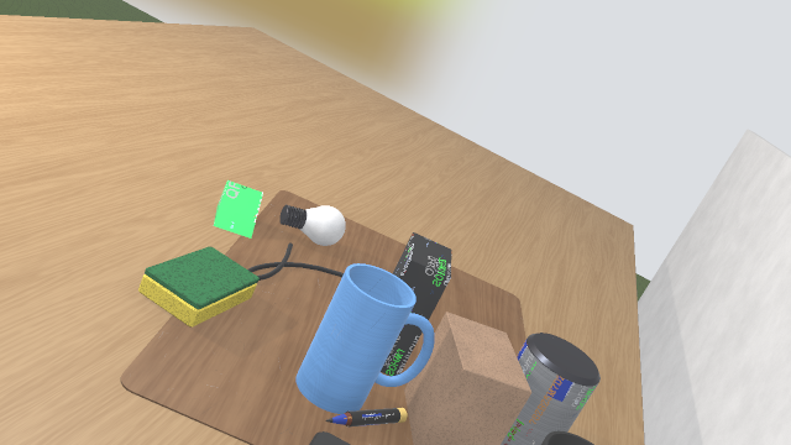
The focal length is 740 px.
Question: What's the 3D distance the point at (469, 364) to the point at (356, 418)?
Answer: roughly 11 cm

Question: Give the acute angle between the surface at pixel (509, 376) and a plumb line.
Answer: roughly 90 deg

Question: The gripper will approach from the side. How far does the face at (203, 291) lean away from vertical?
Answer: roughly 90 deg

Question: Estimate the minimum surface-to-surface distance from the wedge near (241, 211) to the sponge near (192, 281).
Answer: roughly 10 cm

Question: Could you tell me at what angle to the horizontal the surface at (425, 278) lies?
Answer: roughly 90 deg

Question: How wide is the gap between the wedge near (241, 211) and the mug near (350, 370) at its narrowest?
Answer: roughly 23 cm

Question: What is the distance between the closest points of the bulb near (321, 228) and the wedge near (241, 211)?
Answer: roughly 3 cm

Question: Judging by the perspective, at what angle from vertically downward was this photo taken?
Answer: roughly 71 deg

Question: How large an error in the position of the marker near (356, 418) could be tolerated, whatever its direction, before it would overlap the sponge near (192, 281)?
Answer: roughly 15 cm

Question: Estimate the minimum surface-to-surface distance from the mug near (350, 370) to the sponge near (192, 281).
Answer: roughly 9 cm

